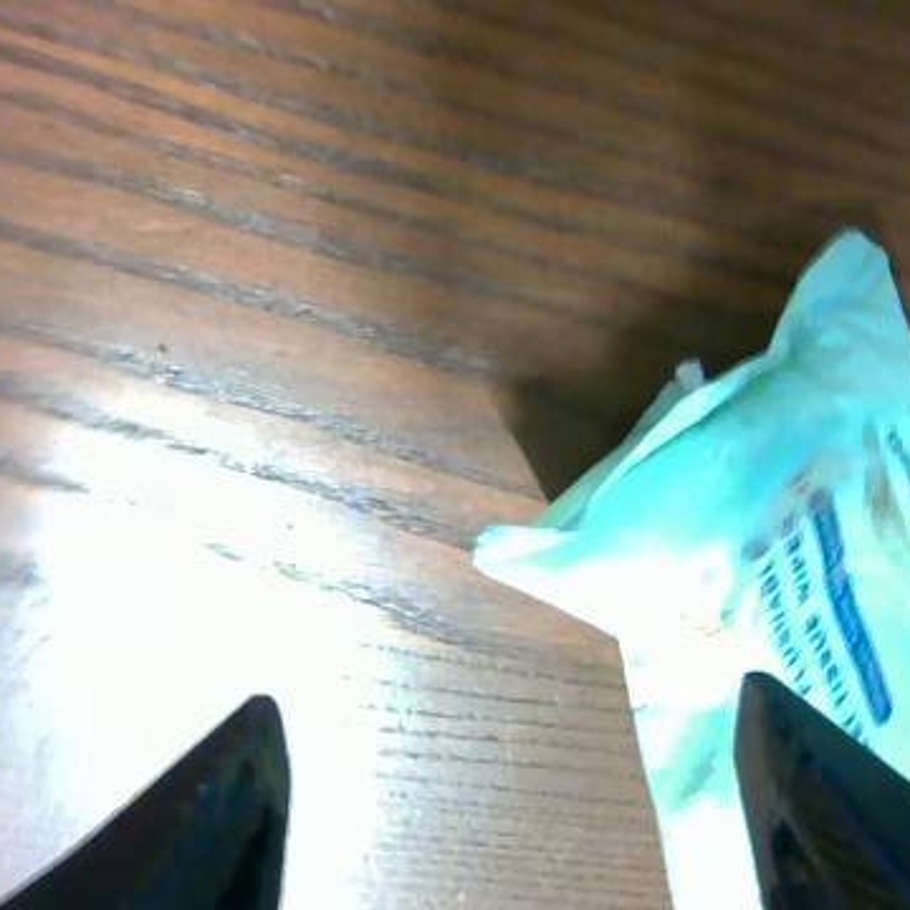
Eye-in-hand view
Operator: Must the jaws be moved left so they line up with the teal packet at (746, 544)? Answer yes or no.
Robot: no
Operator: Tool tip moves 7 centimetres along its heading. Still short of the teal packet at (746, 544) afterwards? Answer yes or no.
Robot: no
Operator: Give the up/down error between the gripper's forward axis and the teal packet at (746, 544), measured in the wrist camera view. Report lengths in cm.
Robot: Moving 0.5 centimetres up aligns it.
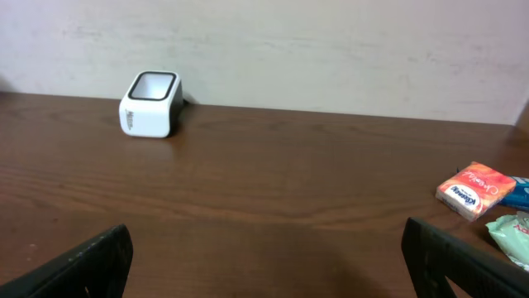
Operator: Must the jaws be moved left so they line up with the teal packet at (509, 228)? Answer yes or no.
Robot: no
Operator: Tool tip moves 9 centimetres along its heading. Still short of the teal packet at (509, 228) afterwards? Answer yes or no.
Robot: yes
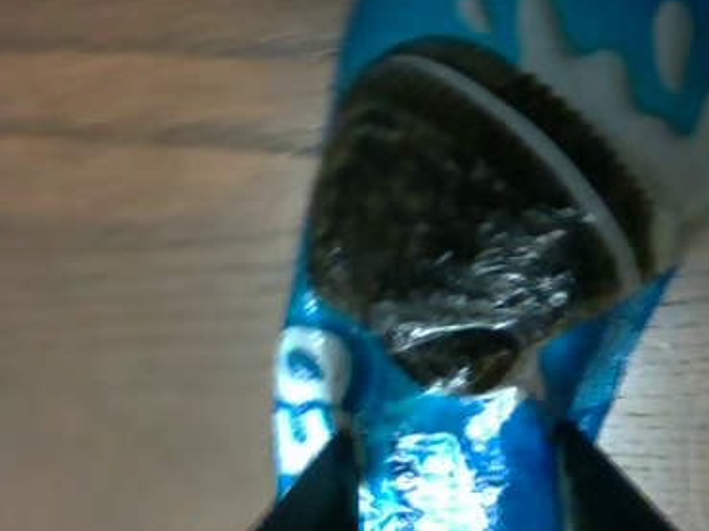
Operator: Must the jaws be moved left so they line up with the blue packet at (608, 60)? Answer yes or no.
Robot: no
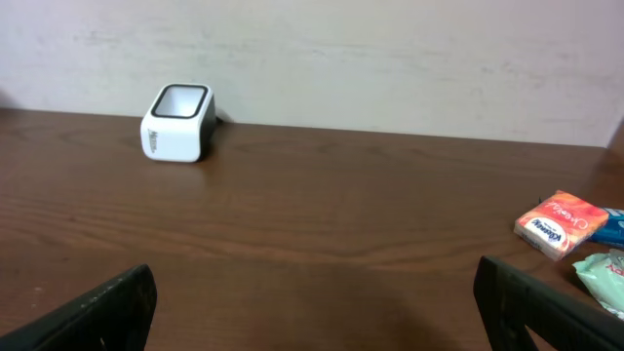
Operator: Must the jaws be moved left so they line up with the teal packet at (601, 268)? Answer yes or no.
Robot: no
